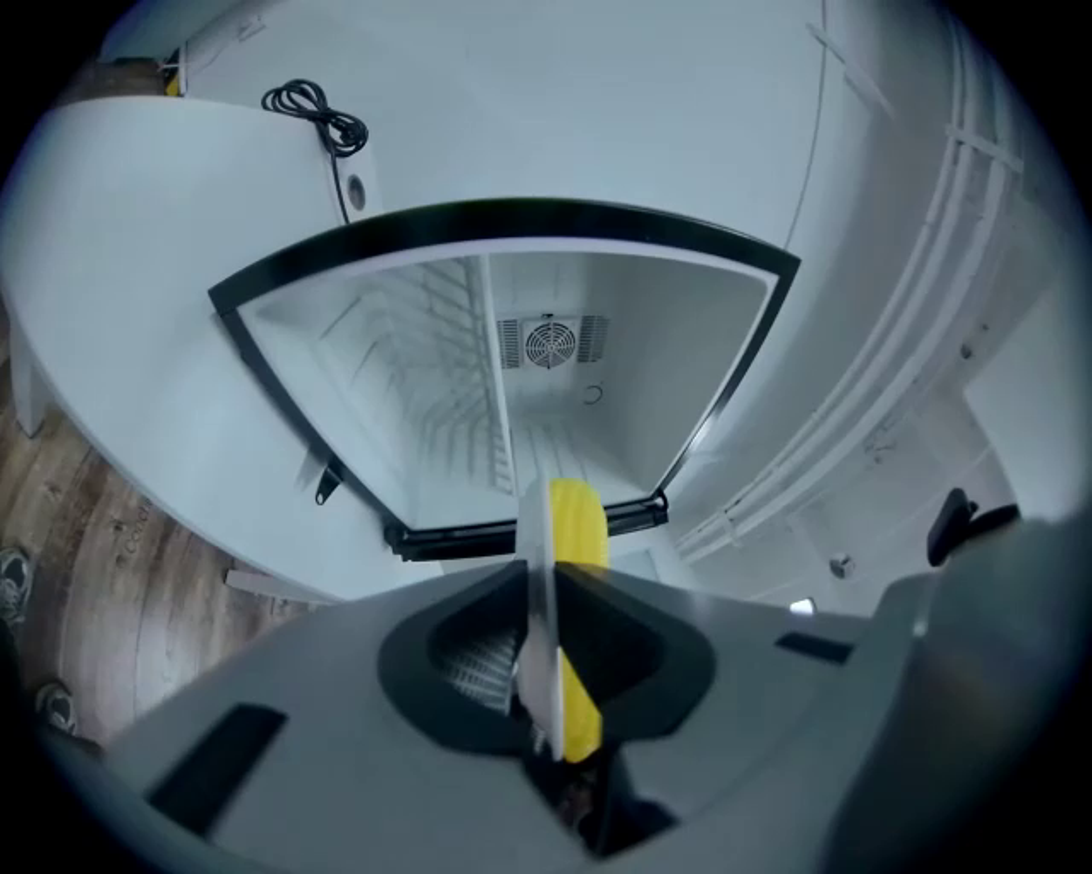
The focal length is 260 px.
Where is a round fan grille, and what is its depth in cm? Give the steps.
Pixel: (551, 343)
Edges: (527, 356), (573, 333)
Size in the image = √((573 − 527)² + (356 − 333)²) = 51 px
Actual size ≈ 8.1 cm
Depth = focal length × actual size ÷ size in the image = 260 × 8.1 ÷ 51 = 41.3 cm
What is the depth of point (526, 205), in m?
0.107
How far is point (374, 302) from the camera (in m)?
0.280
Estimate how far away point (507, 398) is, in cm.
47.2
